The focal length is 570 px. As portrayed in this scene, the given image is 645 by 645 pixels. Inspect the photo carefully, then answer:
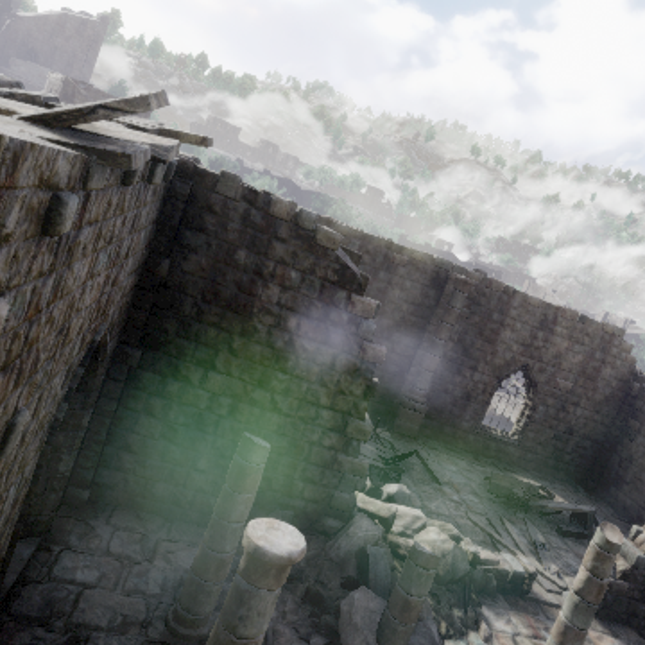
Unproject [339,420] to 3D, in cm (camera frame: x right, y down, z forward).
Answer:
(43, 203, 1241)

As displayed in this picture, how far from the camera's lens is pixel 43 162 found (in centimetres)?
437

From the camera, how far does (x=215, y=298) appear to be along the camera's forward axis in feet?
38.2

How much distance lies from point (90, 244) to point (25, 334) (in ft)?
5.02

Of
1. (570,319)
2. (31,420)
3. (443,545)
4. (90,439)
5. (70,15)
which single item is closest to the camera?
(31,420)

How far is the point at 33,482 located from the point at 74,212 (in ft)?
15.6

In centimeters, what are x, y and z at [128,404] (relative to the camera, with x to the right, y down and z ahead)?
(-372, 154, 1189)

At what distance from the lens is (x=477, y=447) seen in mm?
23605

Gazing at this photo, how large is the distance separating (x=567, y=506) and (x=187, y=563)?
13204 mm

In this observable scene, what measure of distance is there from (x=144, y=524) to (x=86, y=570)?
169 cm

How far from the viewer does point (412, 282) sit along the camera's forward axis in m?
21.8

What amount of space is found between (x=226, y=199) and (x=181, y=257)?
1411mm

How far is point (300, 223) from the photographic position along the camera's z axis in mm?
11314

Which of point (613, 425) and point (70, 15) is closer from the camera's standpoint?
point (613, 425)

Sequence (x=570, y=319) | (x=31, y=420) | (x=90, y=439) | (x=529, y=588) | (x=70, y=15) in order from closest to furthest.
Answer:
(x=31, y=420) < (x=90, y=439) < (x=529, y=588) < (x=570, y=319) < (x=70, y=15)

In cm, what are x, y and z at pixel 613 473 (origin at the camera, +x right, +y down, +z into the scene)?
(1236, 635, 2356)

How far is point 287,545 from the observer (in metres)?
5.79

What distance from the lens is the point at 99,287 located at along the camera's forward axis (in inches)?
317

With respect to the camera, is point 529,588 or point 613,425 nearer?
point 529,588

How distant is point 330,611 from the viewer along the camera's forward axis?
11.2m

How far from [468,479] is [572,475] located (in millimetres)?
6964

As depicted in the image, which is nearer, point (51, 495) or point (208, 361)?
point (51, 495)

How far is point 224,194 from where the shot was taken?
36.7 ft
